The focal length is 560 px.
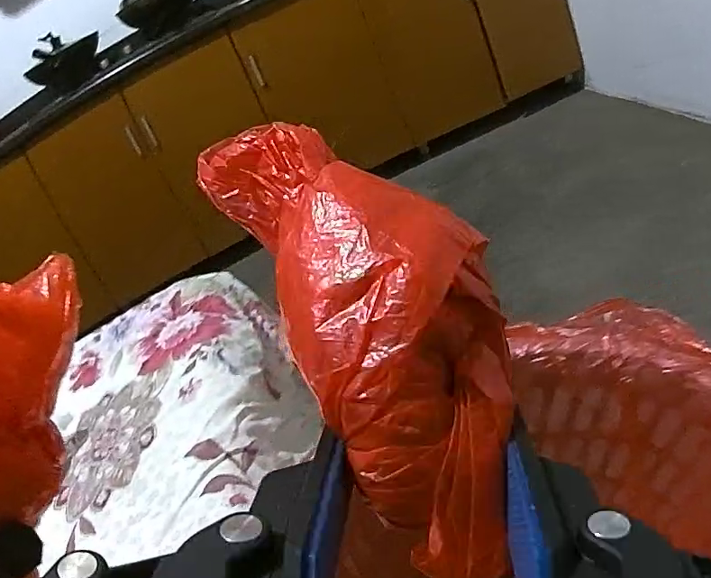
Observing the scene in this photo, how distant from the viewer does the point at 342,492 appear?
9.7 centimetres

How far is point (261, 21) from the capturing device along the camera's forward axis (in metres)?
1.556

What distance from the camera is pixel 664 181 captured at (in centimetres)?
126.9

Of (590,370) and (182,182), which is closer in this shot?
(590,370)

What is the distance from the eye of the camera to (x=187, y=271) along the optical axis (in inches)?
73.40

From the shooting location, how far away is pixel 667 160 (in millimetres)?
1339

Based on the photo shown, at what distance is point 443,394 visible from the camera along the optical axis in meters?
0.101

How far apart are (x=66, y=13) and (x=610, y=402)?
90.77 inches

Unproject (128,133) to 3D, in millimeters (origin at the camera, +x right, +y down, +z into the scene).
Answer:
(-722, -476, 1595)

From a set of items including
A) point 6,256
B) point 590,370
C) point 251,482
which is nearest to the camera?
point 590,370

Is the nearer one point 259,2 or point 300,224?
point 300,224

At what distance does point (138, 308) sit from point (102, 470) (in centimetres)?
23.8

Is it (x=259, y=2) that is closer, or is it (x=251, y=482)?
(x=251, y=482)

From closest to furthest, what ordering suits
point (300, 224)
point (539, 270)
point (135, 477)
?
point (300, 224) < point (135, 477) < point (539, 270)

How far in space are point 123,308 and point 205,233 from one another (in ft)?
1.312

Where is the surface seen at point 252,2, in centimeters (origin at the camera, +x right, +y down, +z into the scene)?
(-33.5, -86.6, 152.1)

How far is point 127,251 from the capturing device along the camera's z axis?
5.739 ft

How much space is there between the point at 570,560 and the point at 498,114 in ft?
6.809

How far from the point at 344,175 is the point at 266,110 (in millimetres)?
1681

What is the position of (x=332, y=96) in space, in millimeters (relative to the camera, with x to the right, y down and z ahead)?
(-82, -617, 1723)

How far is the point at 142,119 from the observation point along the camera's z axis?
1.587 metres

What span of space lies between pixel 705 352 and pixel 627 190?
120.7cm

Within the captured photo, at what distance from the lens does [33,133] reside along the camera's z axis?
1.505 meters
